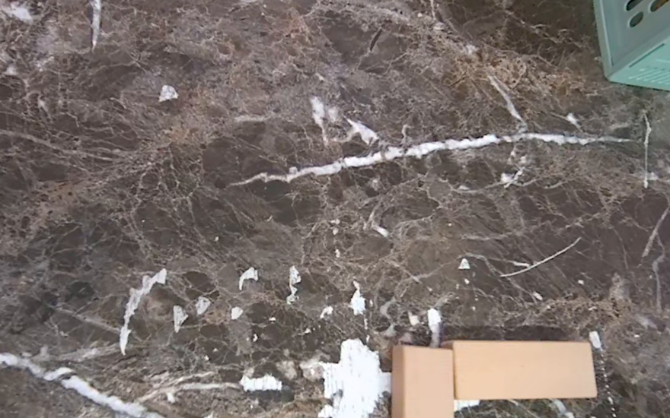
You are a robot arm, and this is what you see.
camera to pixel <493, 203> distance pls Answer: about 32.2 centimeters
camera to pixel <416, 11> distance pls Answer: about 34.2 centimeters
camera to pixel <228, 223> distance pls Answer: about 26.0 centimeters
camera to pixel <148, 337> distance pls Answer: about 23.0 centimeters
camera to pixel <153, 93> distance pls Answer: about 26.6 centimeters
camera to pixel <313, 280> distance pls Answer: about 26.8 centimeters
